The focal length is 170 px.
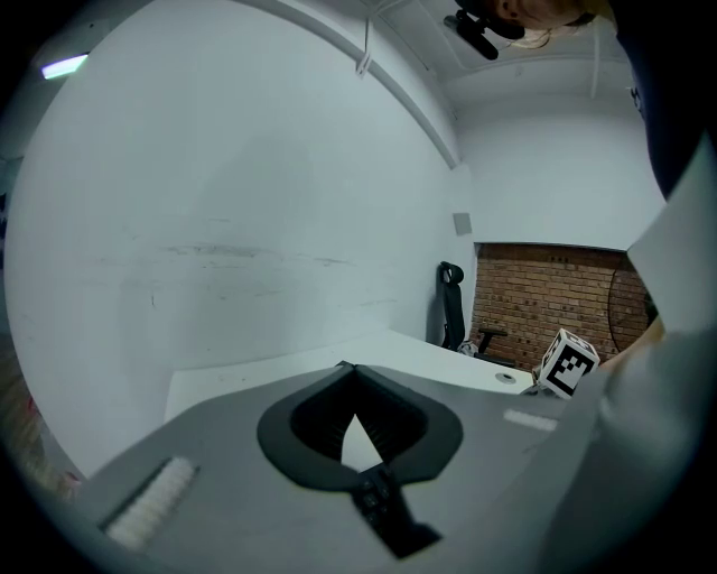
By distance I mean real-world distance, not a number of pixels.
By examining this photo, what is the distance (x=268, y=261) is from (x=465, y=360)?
0.679 metres

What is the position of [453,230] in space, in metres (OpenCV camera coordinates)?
(0.869, -0.488, 1.366)

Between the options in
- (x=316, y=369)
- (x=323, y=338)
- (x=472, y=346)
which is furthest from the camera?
(x=472, y=346)

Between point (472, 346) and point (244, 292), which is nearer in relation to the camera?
point (244, 292)

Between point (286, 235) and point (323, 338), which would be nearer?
point (286, 235)

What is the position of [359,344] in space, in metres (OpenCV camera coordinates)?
(0.008, 0.216, 0.586)

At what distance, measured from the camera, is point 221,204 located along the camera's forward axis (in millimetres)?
305

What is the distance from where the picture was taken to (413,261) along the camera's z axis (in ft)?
2.968

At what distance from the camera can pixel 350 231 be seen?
58.1 cm

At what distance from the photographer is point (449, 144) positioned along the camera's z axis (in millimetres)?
1186

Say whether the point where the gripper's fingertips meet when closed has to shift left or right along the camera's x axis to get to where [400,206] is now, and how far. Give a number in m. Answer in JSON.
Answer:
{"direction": "right", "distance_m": 0.211}

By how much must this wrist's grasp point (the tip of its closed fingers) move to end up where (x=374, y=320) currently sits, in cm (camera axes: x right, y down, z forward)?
(6.9, 9.9, 59.8)

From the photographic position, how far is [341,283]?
22.54 inches

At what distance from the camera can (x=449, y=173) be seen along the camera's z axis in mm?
1321

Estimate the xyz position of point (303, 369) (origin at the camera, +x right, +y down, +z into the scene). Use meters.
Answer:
(-0.137, 0.218, 0.396)

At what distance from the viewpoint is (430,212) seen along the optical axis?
1.029 metres

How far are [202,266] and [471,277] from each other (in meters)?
1.857

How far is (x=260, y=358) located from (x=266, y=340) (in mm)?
53

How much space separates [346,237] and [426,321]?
0.822 meters

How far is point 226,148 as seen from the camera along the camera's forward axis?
28.0cm

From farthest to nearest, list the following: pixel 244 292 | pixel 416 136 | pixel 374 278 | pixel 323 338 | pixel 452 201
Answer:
pixel 452 201
pixel 416 136
pixel 374 278
pixel 323 338
pixel 244 292

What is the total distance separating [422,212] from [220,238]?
1.015 meters

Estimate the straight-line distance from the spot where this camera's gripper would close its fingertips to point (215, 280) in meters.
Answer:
0.394

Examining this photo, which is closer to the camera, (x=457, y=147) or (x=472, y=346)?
(x=472, y=346)

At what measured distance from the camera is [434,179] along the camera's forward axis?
1063 mm

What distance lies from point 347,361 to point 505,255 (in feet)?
5.738

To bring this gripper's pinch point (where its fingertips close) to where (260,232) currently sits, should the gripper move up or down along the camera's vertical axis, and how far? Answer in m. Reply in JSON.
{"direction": "up", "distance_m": 0.183}
